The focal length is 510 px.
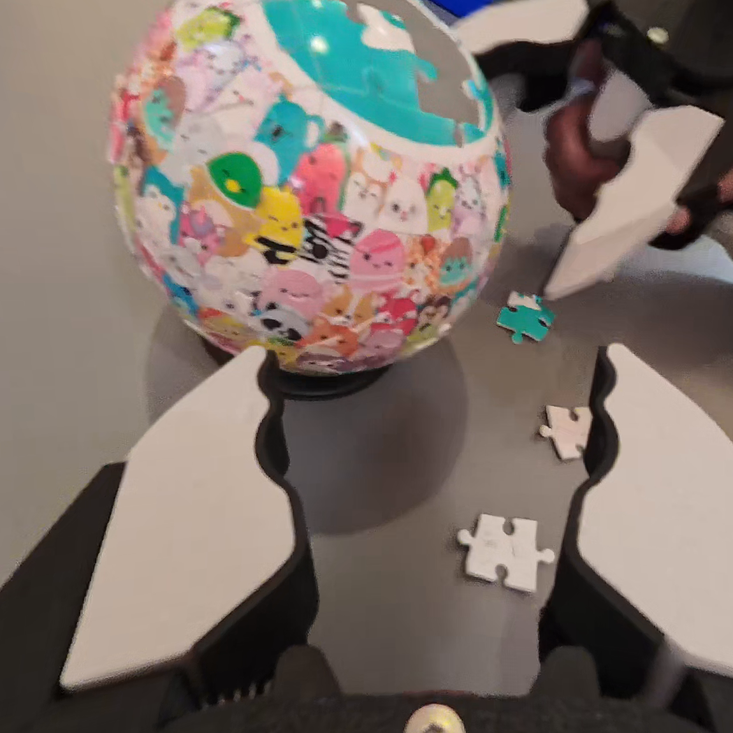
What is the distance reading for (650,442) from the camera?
0.08 meters

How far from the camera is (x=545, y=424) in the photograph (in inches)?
9.23

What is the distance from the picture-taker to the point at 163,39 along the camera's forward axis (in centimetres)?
14.0

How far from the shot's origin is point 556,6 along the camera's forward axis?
210 millimetres

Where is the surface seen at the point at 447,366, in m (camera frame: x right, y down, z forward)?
(0.041, 0.000, 0.242)

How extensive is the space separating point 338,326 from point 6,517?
121mm

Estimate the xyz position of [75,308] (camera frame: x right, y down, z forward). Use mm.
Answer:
(-111, -23, 224)

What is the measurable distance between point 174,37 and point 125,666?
13.8cm

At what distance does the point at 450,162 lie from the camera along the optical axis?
13.6cm

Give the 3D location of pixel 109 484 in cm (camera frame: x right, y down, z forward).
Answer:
(-4.0, 1.9, 8.9)

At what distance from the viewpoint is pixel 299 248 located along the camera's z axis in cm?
13.4

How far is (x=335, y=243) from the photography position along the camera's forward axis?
0.438 feet

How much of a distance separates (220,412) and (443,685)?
128mm

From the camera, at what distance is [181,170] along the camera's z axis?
0.14 metres

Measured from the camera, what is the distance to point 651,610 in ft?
0.19
